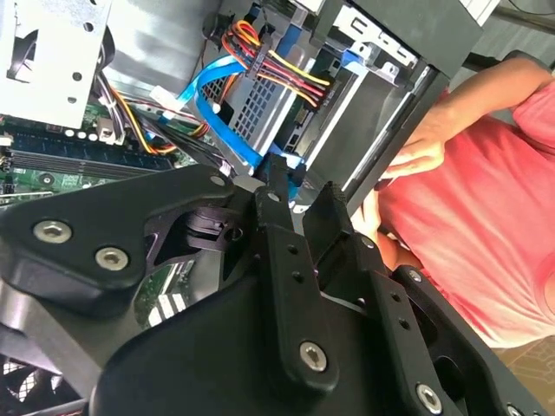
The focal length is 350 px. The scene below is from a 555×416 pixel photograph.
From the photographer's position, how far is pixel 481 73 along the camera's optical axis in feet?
2.004

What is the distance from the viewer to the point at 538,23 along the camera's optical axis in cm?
103.4

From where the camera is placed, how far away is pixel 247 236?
0.112m

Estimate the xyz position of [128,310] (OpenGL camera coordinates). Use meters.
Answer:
(-0.029, -0.021, -0.068)

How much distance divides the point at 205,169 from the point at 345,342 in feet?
0.221

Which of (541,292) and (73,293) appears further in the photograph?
(541,292)

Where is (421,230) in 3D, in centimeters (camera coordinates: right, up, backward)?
(31.1, -5.1, -73.6)

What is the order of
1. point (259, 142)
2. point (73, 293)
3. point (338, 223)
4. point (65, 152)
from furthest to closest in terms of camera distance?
point (65, 152), point (259, 142), point (338, 223), point (73, 293)

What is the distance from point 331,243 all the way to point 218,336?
0.069m

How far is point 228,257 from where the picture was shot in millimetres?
113

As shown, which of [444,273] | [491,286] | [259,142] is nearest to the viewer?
[259,142]

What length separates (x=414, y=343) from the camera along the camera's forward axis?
77mm

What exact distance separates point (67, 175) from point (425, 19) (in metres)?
0.314

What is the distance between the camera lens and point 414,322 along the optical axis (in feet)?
0.276

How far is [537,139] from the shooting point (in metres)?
0.623

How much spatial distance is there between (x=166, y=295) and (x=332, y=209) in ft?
1.323

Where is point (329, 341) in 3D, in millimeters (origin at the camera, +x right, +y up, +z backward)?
(10, -27, -67)

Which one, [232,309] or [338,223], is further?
[338,223]

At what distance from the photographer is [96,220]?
73 mm

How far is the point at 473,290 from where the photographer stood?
67.1cm

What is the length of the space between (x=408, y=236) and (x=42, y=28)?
757 millimetres

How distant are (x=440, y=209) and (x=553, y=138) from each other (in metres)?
0.223

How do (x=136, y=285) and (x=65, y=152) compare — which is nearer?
(x=136, y=285)
